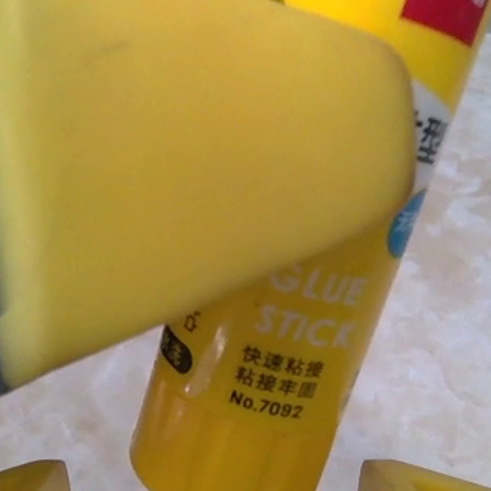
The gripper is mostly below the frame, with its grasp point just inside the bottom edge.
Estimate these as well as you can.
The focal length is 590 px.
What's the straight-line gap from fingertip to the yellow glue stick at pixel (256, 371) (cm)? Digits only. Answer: 4
